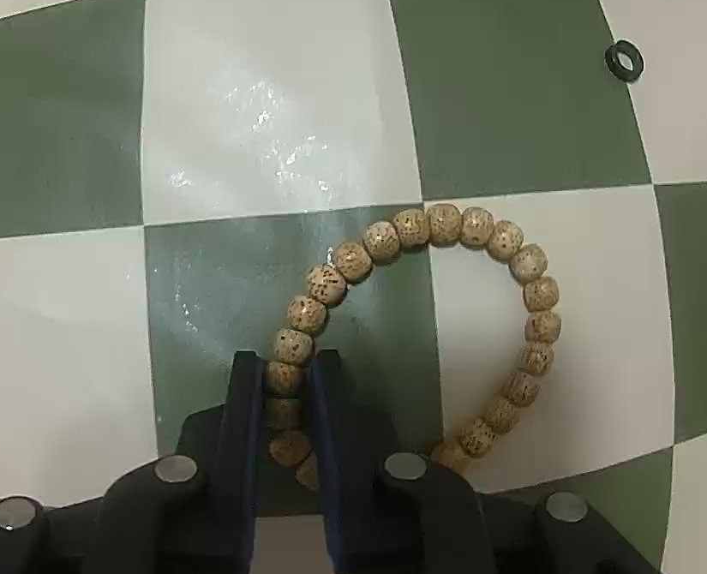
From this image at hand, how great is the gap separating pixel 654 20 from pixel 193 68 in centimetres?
16.0

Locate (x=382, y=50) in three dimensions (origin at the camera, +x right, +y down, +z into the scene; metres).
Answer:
(0.010, -0.067, 0.140)

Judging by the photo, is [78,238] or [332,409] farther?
[78,238]

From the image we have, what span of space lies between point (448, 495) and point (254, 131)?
0.344 feet

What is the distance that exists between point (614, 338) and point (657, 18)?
0.375 feet

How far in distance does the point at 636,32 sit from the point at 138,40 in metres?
0.17

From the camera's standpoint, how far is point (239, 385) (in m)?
0.11

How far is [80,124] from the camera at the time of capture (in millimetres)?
133

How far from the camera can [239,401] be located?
0.10 metres

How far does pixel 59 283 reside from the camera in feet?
0.42

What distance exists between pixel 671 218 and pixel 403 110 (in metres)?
0.09

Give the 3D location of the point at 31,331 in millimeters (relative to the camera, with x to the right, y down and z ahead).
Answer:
(-90, 15, 128)

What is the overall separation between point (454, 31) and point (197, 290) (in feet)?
0.35

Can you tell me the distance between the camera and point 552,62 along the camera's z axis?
14.4 centimetres

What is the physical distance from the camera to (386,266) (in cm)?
13.6

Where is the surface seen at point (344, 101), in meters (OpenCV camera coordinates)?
(-0.002, -0.051, 0.138)

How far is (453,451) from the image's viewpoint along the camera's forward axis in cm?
13.1

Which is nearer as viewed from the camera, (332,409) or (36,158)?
(332,409)

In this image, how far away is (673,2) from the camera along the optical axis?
15.0 cm

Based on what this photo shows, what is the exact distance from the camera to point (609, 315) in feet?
0.46
